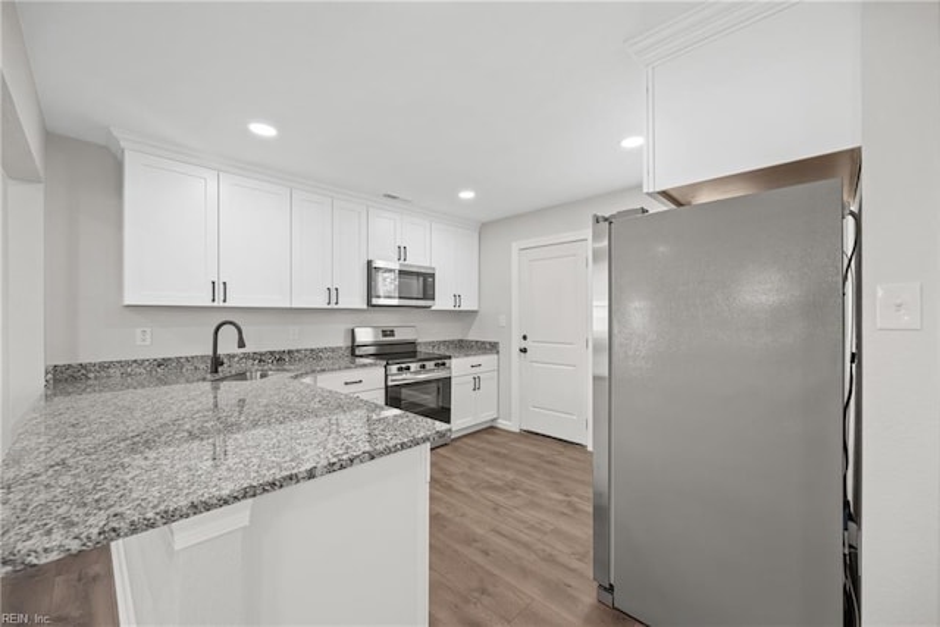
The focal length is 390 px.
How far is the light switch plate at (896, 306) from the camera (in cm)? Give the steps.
Edge pixels: (898, 283), (898, 330)
Real span ≈ 13.0 cm
Apparent span = 330 - 283 = 47 px
Depth = focal length * real span / apparent span = 390 * 13.0 / 47 = 107.9 cm
